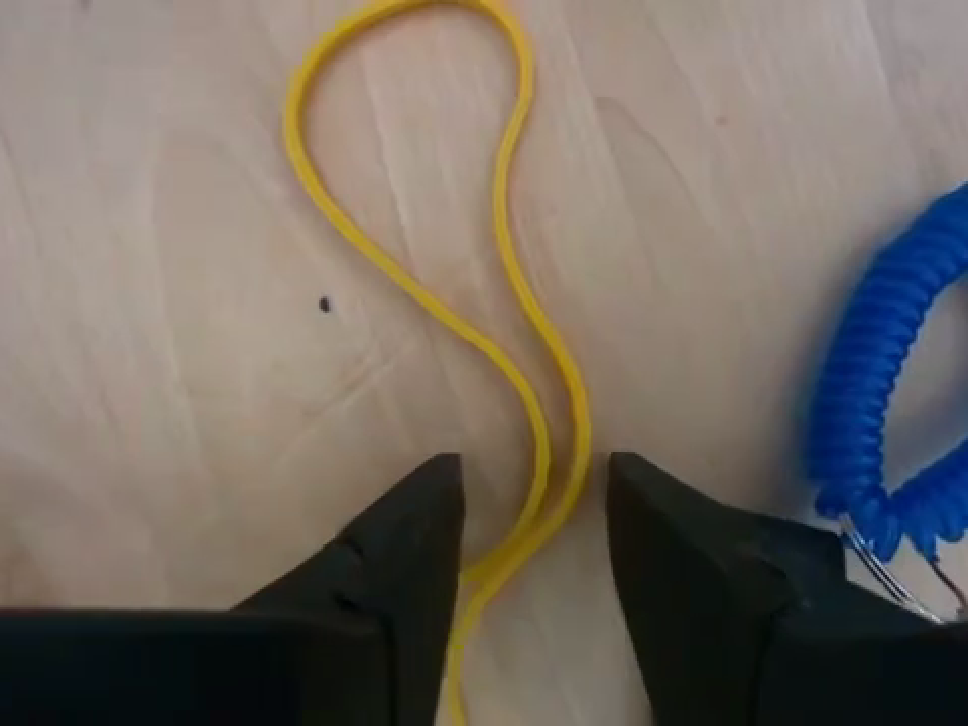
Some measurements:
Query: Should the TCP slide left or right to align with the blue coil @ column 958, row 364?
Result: right
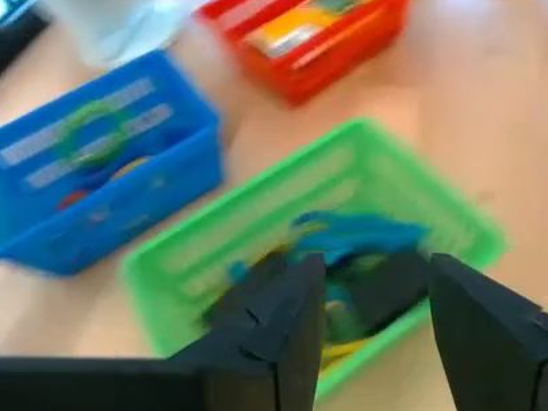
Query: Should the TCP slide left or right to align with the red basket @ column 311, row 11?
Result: left
